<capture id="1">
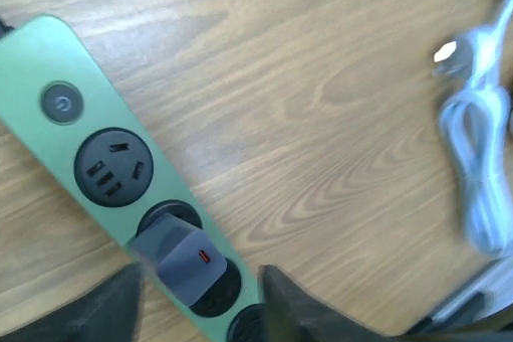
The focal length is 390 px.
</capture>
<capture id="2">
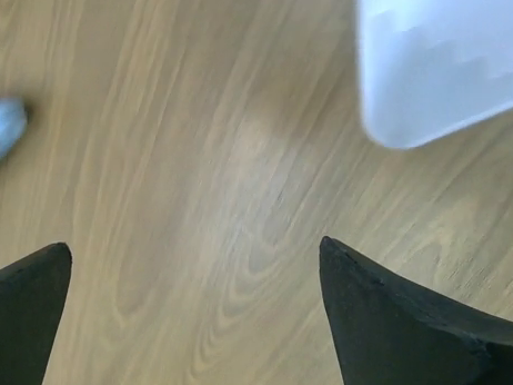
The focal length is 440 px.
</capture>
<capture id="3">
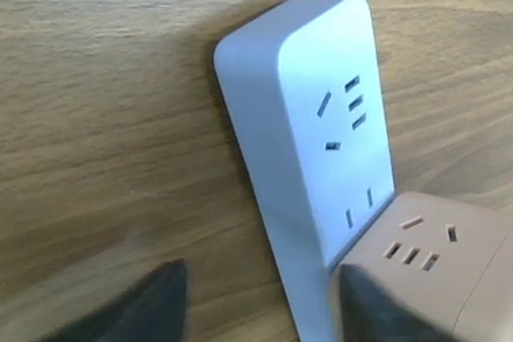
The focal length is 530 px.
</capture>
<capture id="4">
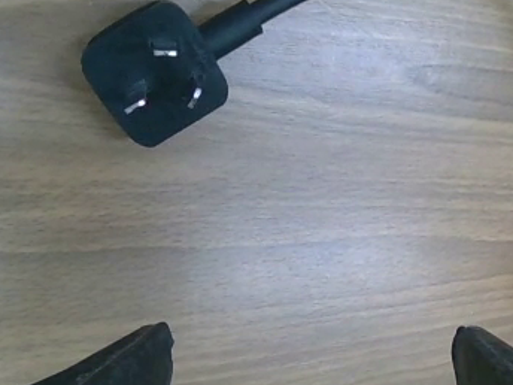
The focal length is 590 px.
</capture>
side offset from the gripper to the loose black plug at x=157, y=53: Left by 0.044 metres
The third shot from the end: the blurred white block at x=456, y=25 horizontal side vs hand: Right
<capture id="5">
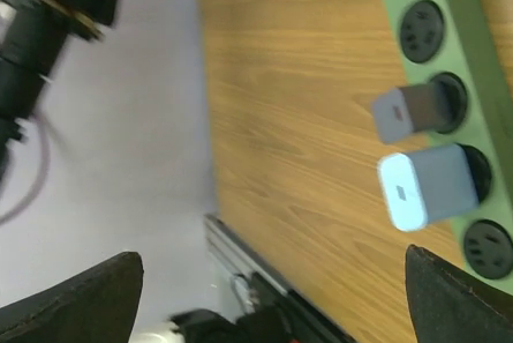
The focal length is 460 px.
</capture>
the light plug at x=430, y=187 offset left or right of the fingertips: Right by 0.082 metres
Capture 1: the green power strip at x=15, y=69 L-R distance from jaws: Left by 0.072 metres
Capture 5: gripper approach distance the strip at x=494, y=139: 0.101 metres
